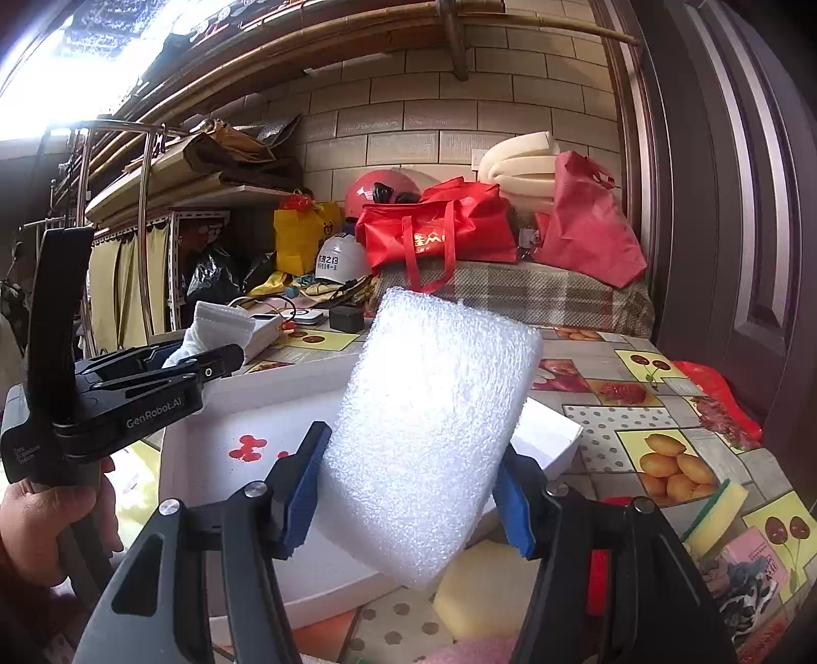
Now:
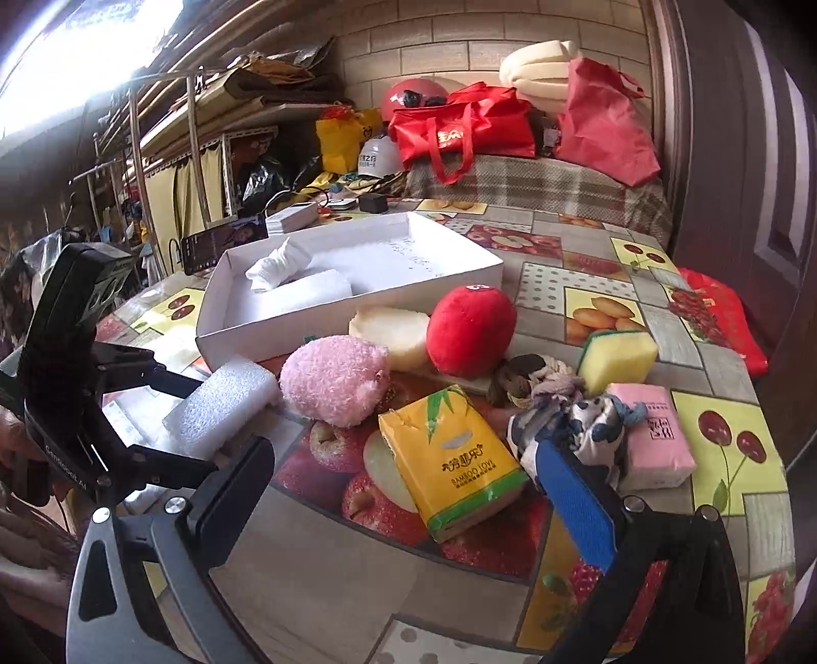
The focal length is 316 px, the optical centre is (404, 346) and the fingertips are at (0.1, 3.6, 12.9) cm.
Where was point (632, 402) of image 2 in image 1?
[748, 557]
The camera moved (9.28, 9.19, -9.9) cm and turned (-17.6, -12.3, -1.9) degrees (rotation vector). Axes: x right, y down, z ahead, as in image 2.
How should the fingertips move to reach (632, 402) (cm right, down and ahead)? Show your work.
In image 1: (748, 557)
Lens distortion: too large to triangulate
Depth ≈ 15.5 cm
Right of the camera ≈ 14.0 cm
Down from the camera ≈ 3.5 cm
Offset = (right, down, depth) - fingertips = (14.0, 3.5, 15.5) - (0.1, 3.6, 12.9) = (13.9, -0.1, 2.6) cm
If I closed now, would that point be between the fingertips? no
